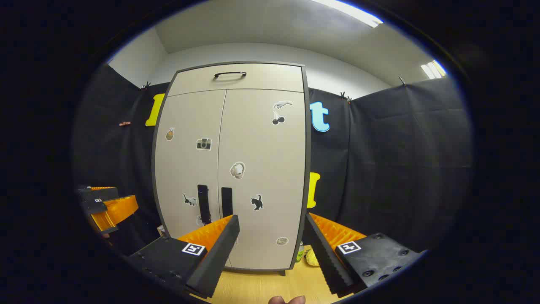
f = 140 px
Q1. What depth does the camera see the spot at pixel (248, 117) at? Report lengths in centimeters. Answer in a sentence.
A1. The distance from the camera to the spot at pixel (248, 117) is 39.9 cm.

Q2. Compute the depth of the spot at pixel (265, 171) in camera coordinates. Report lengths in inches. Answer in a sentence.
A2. The spot at pixel (265, 171) lies at roughly 15.5 in from the camera.

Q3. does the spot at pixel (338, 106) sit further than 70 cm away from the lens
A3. yep

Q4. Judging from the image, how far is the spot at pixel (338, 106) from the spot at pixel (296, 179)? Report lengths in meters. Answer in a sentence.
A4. As the crow flies, the spot at pixel (338, 106) to the spot at pixel (296, 179) is 0.869 m.

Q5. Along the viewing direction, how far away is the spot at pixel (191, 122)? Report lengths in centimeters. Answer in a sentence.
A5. The camera is separated from the spot at pixel (191, 122) by 40.1 cm.

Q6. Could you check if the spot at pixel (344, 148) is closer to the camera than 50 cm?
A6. nope

